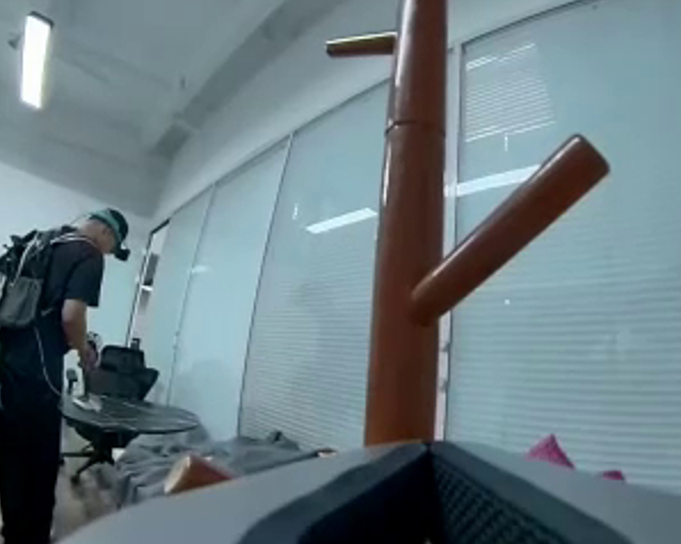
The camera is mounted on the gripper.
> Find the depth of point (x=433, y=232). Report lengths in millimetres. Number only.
142
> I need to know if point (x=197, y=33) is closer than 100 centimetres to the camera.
no
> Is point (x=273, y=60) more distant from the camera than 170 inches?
no
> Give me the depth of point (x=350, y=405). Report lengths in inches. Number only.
41
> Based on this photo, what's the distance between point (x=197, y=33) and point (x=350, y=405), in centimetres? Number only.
273
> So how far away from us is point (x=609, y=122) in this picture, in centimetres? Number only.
67
